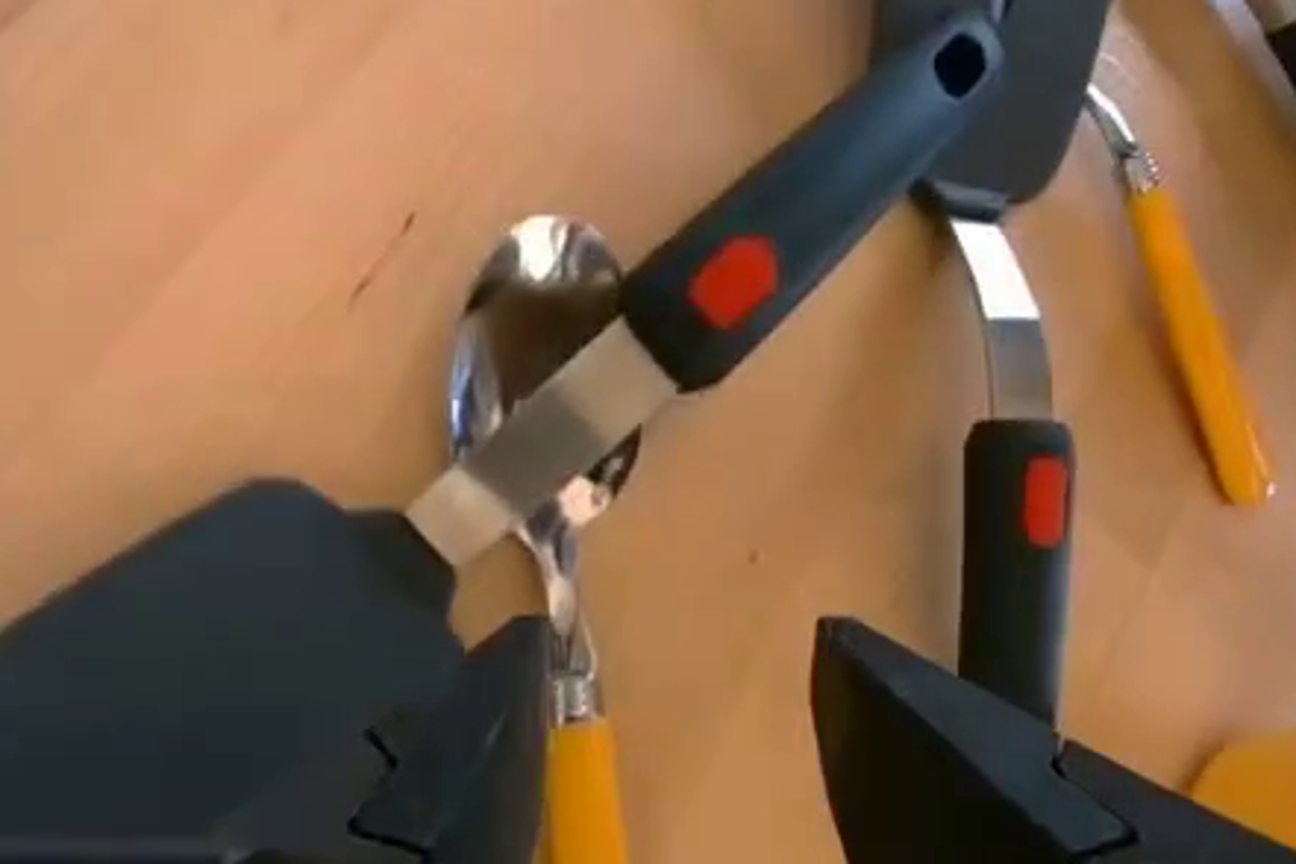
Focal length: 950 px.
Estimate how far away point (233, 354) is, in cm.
17.6
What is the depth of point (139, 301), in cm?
17.1
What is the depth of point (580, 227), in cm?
20.3
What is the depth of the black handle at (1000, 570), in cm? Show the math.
Actual size ≈ 2.3 cm
Edge pixels: (961, 569), (1067, 572)
Size in the image = sqrt((1067 - 961)^2 + (572 - 569)^2) = 106 px
Depth = focal length * actual size / size in the image = 950 * 2.3 / 106 = 20.6 cm
